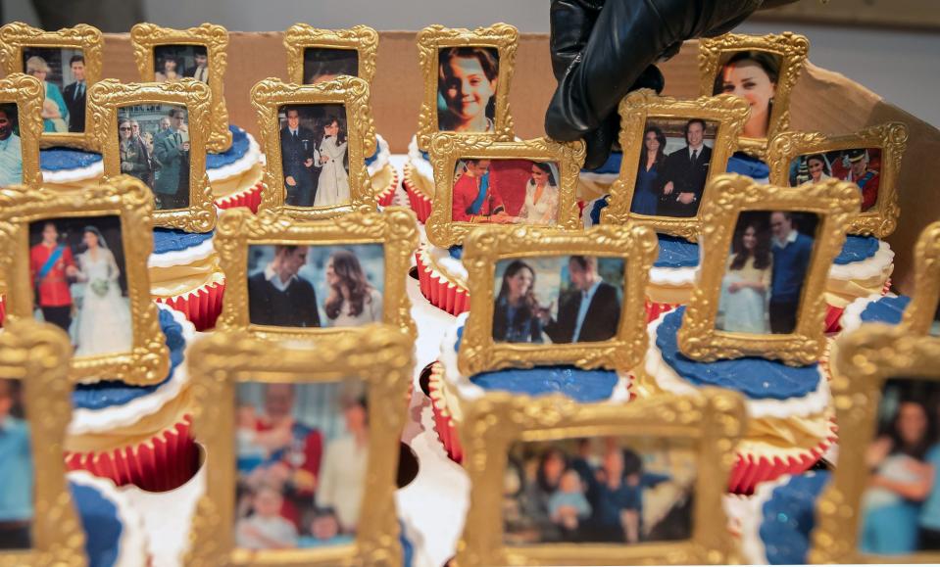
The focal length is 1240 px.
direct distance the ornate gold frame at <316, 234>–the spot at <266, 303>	31 mm
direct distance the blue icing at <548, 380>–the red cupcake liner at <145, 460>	145 mm
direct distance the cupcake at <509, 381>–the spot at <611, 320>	42 mm
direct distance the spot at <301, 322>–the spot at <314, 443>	89 mm
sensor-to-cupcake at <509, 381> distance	437 mm
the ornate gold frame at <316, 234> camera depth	424 mm
